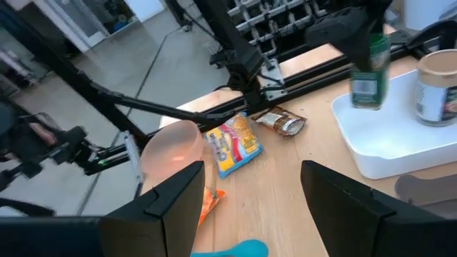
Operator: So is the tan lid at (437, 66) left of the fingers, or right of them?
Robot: Right.
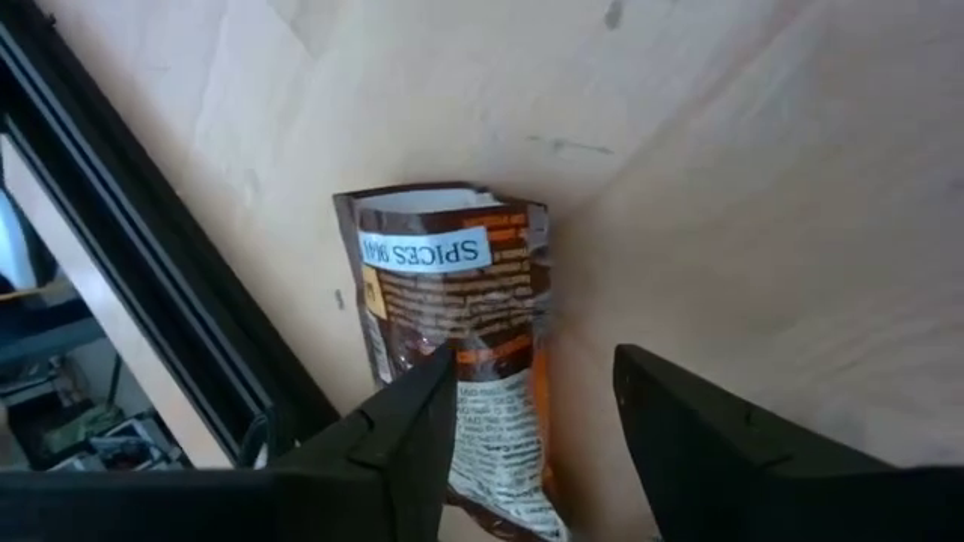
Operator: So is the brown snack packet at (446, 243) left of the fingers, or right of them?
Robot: Left.
